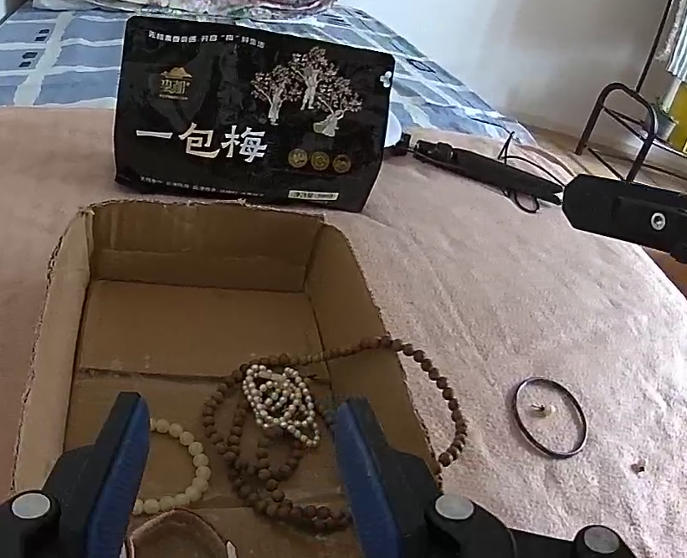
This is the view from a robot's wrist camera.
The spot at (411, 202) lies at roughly 54.6 centimeters from the camera.
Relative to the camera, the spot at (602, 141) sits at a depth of 224.5 centimeters.
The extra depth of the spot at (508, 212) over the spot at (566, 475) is 28.2 centimeters.
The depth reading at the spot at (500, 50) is 190.5 centimeters.
